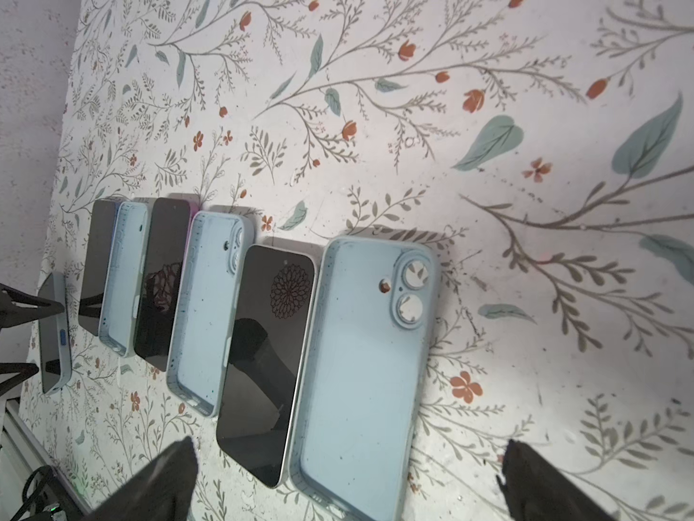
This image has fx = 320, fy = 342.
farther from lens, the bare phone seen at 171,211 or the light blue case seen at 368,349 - the bare phone
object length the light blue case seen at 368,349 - 15.3 cm
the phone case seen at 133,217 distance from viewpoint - 35.1 cm
